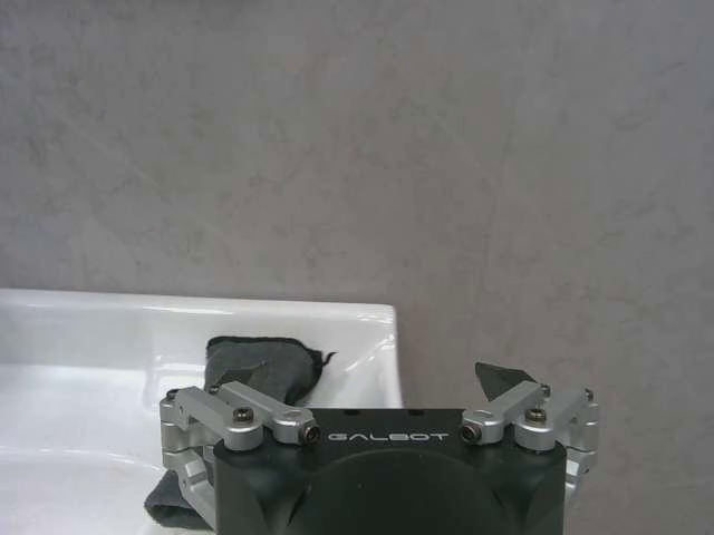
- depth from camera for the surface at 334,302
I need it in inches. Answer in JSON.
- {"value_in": 15.5}
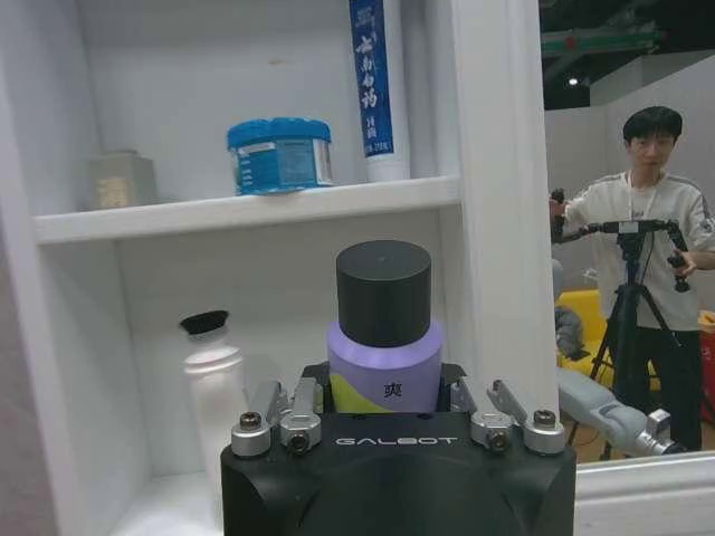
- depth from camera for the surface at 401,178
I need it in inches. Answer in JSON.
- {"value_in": 12.2}
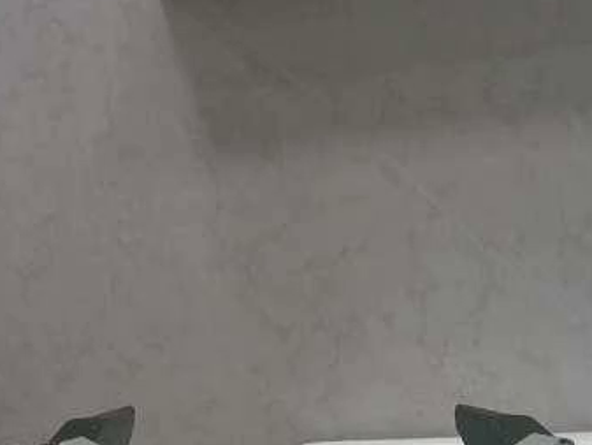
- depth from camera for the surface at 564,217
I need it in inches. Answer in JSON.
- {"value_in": 19.4}
